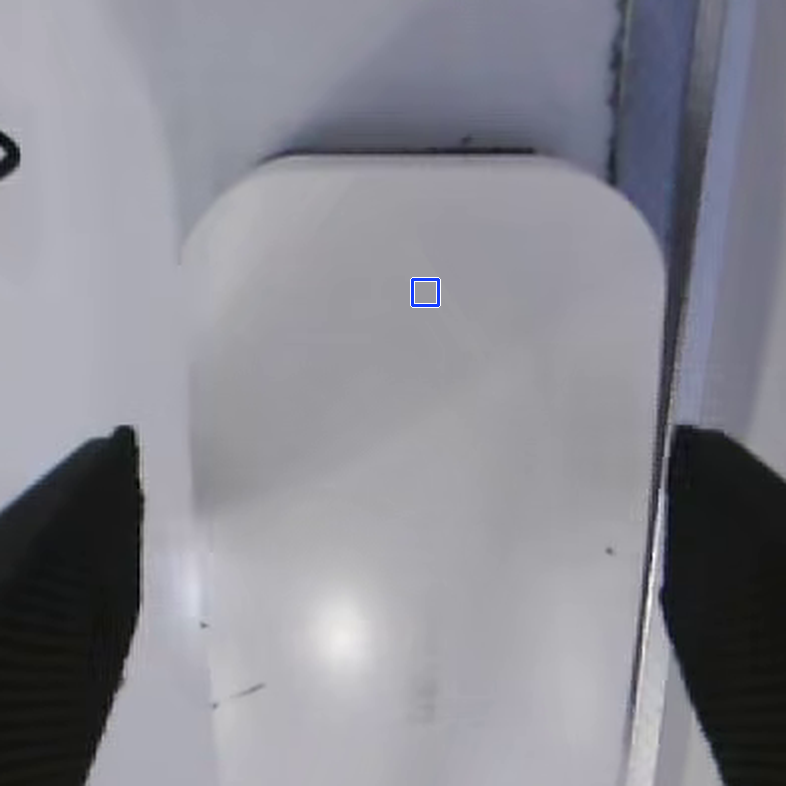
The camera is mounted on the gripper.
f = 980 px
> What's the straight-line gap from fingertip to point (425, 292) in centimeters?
about 2.6cm
